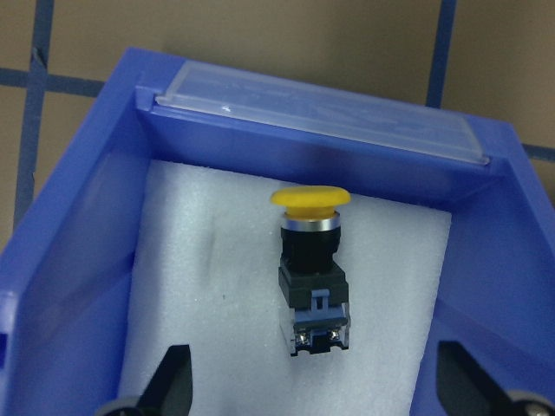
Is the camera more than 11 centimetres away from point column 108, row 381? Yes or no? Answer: yes
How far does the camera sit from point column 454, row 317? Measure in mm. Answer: 215 millimetres
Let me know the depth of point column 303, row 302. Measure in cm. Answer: 19.0 centimetres
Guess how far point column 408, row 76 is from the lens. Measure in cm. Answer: 25.5 centimetres
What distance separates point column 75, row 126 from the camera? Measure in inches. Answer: 9.3 inches
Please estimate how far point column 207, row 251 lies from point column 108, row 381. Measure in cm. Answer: 8.1 centimetres
